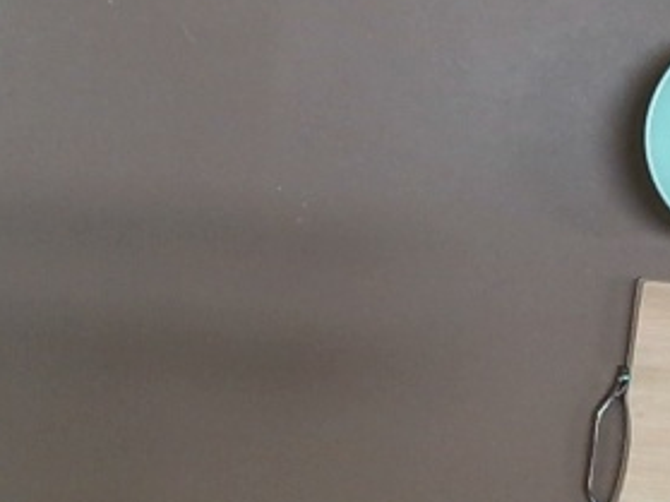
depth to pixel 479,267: 0.604 meters.
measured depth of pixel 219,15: 0.601 meters.
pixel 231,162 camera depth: 0.612 meters.
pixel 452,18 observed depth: 0.585 meters.
